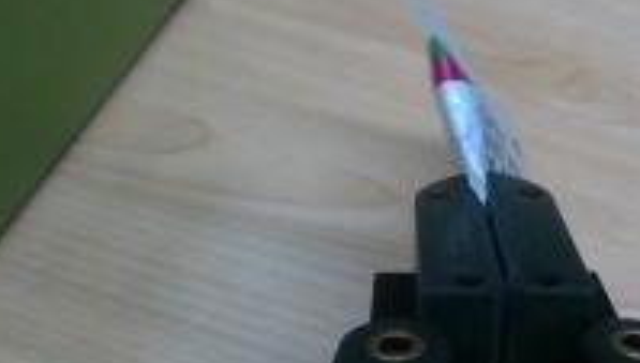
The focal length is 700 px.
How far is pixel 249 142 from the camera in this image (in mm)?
183

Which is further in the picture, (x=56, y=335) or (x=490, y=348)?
(x=56, y=335)

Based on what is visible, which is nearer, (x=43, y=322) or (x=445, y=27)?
(x=43, y=322)

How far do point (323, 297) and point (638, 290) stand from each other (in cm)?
7.6

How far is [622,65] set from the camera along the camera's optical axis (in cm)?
20.4

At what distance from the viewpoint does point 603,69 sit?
8.00 inches

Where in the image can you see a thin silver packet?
(461, 117)

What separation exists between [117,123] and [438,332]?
5.17 inches

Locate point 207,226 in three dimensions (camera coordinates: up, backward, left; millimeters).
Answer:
(-11, -168, 26)

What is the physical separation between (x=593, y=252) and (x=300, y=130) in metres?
0.08

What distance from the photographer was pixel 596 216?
172mm

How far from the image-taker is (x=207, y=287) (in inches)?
6.25

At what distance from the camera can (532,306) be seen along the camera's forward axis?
0.08m

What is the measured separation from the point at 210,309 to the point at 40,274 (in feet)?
0.12

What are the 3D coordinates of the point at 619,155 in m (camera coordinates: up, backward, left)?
(0.007, -0.184, -0.082)

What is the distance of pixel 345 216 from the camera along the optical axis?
0.559ft

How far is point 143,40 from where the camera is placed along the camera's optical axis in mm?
195

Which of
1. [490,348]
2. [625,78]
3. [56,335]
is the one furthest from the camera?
[625,78]
